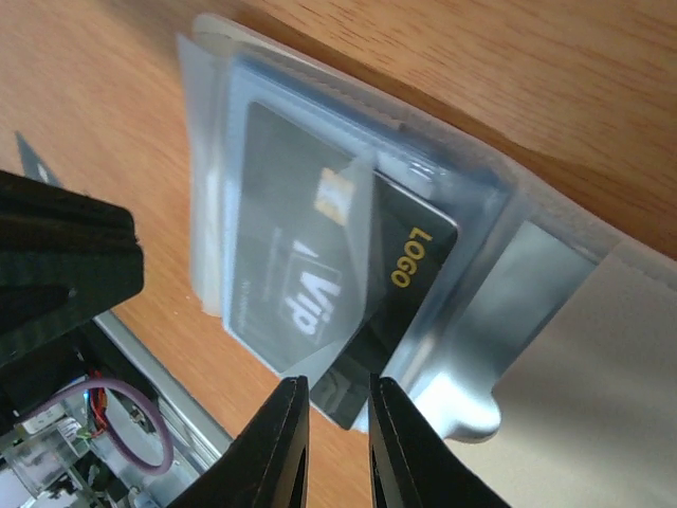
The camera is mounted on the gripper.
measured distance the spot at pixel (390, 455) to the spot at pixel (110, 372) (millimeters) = 313
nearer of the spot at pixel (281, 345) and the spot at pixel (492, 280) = spot at pixel (492, 280)
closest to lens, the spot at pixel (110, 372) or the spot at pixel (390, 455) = spot at pixel (390, 455)
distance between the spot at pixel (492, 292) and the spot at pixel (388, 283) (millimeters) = 21
